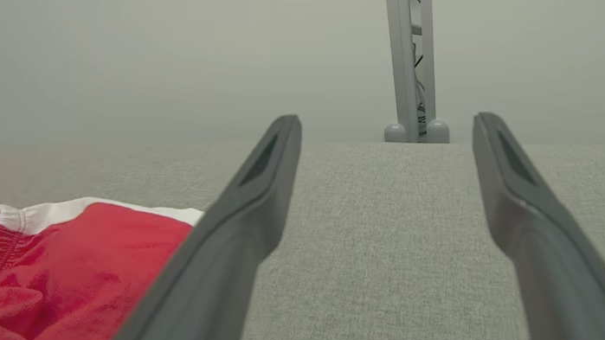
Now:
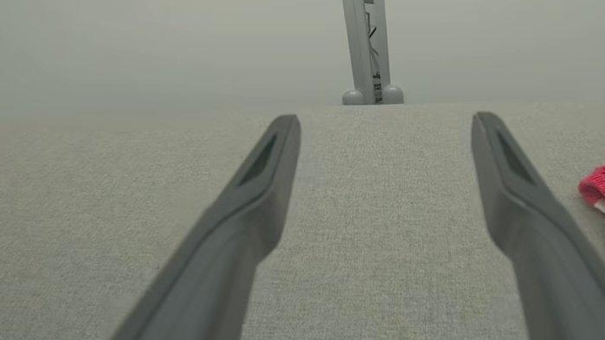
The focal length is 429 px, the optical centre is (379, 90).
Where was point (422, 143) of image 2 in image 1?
[479, 190]
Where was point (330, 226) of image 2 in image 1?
[372, 289]
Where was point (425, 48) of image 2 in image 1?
[475, 80]
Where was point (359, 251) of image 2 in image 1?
[408, 326]
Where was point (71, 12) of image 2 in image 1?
[119, 35]
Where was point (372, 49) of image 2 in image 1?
[418, 82]
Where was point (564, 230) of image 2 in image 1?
on the gripper
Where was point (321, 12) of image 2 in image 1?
[366, 40]
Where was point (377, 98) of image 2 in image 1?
[421, 131]
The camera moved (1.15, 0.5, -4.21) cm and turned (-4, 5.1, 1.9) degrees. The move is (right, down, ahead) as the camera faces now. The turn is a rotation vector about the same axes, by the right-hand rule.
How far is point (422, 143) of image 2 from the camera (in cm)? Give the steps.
Match in image 1: (479, 190)
Lens distortion: small
Without the rotation = (479, 190) rotated by (4, -5.1, -1.9) degrees = (441, 155)
Disparity in x = 441 - 422 = 19 px
Pixels from centre = 441 - 379 = 62 px
Depth = (focal length × move right - pixels from centre × move ahead) / disparity = (429 × 1.15 - 62 × (-4.21)) / 19 = (493.35 - (-261.02)) / 19 = 754.37 / 19 = 39.7 cm
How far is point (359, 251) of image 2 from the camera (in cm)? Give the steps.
Match in image 1: (408, 326)
Lens distortion: small
Without the rotation = (408, 326) rotated by (4, -5.1, -1.9) degrees = (376, 287)
Disparity in y = 287 - 251 = 36 px
Pixels from centre = 287 - 90 = 197 px
Depth = (focal length × move down - pixels from centre × move ahead) / disparity = (429 × 0.5 - 197 × (-4.21)) / 36 = (214.5 - (-829.37)) / 36 = 1043.87 / 36 = 29.0 cm
